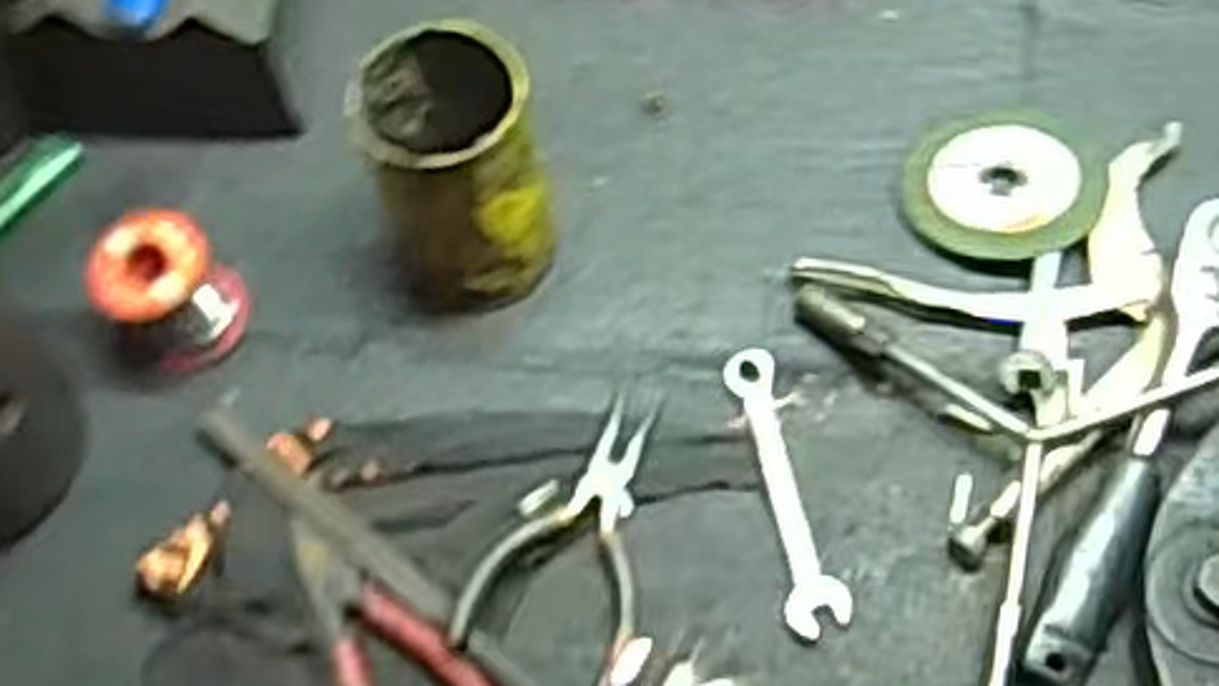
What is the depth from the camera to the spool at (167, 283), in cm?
73.8
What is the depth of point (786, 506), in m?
0.70
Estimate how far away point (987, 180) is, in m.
0.77
